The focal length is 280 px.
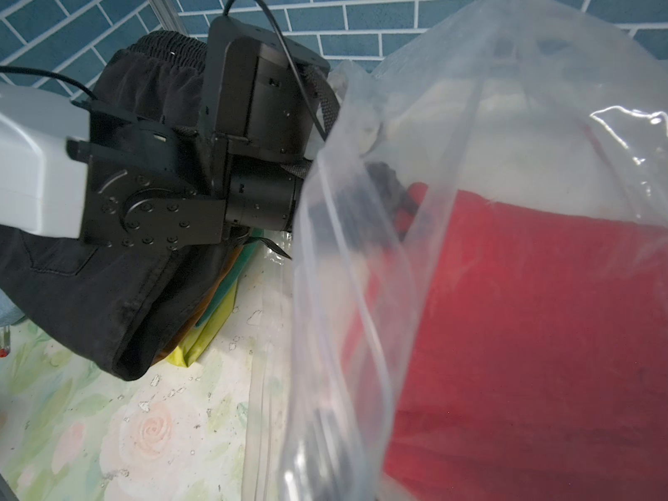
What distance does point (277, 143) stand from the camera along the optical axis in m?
0.178

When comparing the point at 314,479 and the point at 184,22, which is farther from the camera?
the point at 184,22

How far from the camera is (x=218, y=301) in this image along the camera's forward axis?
0.315 metres

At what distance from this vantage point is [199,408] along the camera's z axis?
0.278 m

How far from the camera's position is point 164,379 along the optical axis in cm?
30.0

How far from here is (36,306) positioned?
0.222 metres

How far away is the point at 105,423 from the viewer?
28.7 centimetres

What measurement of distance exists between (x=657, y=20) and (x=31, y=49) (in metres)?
0.907

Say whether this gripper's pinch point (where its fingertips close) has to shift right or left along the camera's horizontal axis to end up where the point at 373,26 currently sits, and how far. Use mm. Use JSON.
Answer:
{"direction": "right", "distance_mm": 72}

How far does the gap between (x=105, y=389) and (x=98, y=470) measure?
2.97 inches

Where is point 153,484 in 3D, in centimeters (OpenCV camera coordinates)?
(-17.0, 20.4, 25.0)

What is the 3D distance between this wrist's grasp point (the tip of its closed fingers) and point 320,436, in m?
0.083

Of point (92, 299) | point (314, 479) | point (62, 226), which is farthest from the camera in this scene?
point (92, 299)

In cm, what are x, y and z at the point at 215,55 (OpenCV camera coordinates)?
(-6.5, -10.0, 15.5)

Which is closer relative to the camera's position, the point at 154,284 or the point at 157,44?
the point at 154,284

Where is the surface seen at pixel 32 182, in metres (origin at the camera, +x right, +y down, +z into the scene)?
(-0.141, -0.030, 0.126)

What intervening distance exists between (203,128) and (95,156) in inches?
2.40

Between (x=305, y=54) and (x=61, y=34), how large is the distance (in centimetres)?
62.7

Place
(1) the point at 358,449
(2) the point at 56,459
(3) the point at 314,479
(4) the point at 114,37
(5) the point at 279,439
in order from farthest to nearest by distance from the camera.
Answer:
(4) the point at 114,37 → (2) the point at 56,459 → (5) the point at 279,439 → (1) the point at 358,449 → (3) the point at 314,479

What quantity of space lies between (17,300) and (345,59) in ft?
1.971

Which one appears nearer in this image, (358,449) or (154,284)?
(358,449)

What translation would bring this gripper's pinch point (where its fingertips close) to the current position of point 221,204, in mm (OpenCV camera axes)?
(-71, -81, 89)

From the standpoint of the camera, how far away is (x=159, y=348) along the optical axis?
0.217 m

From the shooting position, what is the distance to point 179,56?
287 mm

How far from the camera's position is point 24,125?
4.77 inches

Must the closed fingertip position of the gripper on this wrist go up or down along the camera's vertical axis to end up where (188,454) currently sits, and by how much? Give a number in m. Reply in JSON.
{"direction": "down", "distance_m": 0.129}

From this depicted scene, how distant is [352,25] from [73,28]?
511 millimetres
